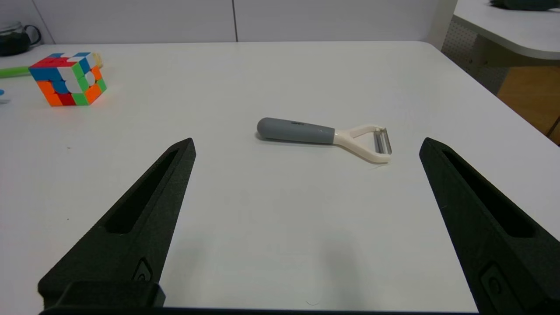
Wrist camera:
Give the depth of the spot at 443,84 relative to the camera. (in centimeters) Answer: The camera is 44.0cm from the spot at 443,84.
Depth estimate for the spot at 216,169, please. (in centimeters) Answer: Maybe 28.7cm.
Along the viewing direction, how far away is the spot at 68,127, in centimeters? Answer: Looks like 35.2cm.
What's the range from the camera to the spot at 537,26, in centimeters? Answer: Somewhere near 65.8cm.
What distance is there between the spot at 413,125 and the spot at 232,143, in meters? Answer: About 0.221m.
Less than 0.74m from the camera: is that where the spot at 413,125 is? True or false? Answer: True
